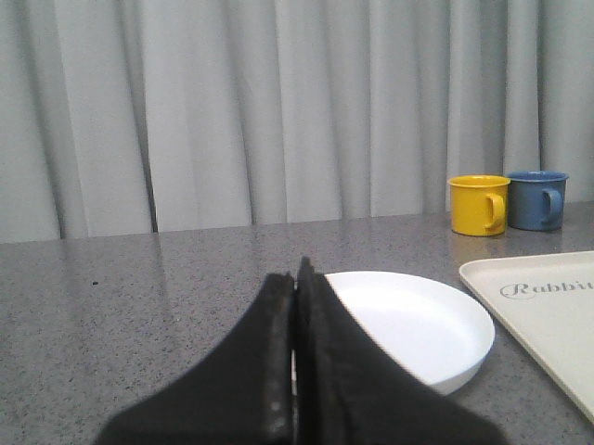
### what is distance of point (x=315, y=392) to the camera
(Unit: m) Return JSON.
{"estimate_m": 0.078}

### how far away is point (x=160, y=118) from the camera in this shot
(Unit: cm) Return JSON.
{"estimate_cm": 70.2}

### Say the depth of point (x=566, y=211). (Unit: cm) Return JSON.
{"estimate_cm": 67.8}

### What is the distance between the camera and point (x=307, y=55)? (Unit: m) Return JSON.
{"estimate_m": 0.689}

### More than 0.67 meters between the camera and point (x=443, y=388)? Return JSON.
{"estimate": false}

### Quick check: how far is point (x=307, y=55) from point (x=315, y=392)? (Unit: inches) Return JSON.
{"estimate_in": 26.1}

